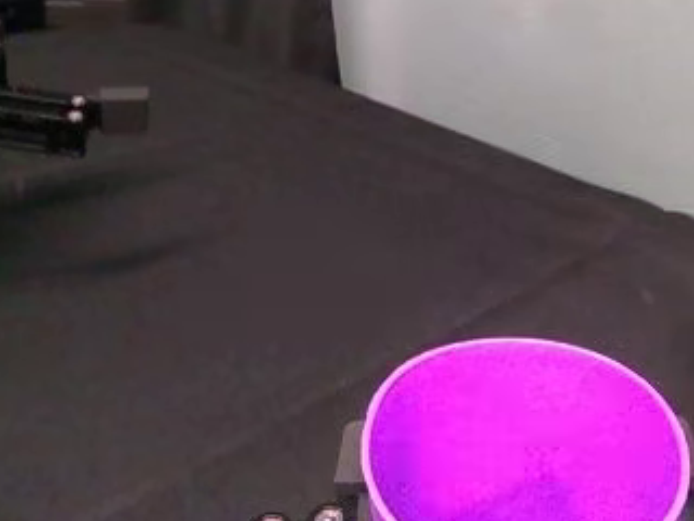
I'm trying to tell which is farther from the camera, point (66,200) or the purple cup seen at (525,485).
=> point (66,200)
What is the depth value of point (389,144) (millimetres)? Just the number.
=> 552
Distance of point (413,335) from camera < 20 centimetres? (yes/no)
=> No
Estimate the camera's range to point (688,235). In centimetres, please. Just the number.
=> 43
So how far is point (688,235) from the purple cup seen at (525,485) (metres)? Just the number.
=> 0.30
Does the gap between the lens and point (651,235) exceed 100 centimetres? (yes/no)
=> No
